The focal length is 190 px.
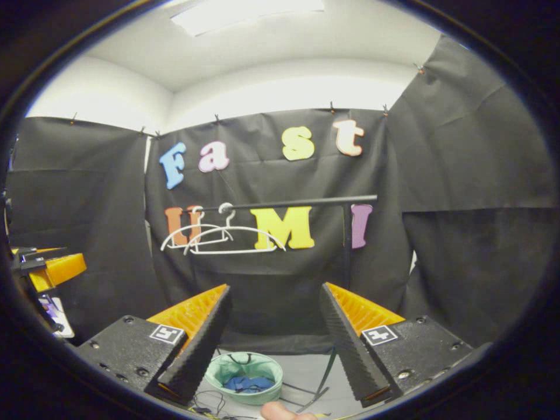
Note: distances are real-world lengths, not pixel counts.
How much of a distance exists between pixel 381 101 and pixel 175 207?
41.61 inches

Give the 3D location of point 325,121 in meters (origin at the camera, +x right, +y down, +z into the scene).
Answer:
(0.175, -0.385, 0.624)

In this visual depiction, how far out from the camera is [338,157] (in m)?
0.620

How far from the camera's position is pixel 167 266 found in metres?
0.660

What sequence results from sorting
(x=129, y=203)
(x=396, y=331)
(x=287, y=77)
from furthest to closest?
1. (x=287, y=77)
2. (x=129, y=203)
3. (x=396, y=331)

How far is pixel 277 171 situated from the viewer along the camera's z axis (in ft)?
2.137

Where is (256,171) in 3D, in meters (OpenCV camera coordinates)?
(-0.082, -0.158, 0.656)

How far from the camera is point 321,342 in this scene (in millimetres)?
649

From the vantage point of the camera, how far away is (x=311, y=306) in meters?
0.658

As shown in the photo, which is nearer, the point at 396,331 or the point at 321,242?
the point at 396,331

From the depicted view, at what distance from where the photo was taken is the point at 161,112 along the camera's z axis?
0.697 meters

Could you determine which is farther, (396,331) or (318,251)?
(318,251)

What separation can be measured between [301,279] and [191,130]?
0.789 meters

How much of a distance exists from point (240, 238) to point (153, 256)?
0.415 meters

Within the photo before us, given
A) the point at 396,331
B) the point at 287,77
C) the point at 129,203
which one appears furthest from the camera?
the point at 287,77

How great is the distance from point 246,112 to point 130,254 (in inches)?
31.72

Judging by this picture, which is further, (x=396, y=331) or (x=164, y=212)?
(x=164, y=212)

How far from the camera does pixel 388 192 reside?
61.3 cm

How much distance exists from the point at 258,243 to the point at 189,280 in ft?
1.174

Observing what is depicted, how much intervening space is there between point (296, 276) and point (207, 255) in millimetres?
342

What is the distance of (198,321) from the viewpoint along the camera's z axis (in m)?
0.089

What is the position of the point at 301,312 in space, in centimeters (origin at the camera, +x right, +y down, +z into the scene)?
(9.1, 47.4, 65.7)

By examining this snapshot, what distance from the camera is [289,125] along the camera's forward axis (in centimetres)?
63.7
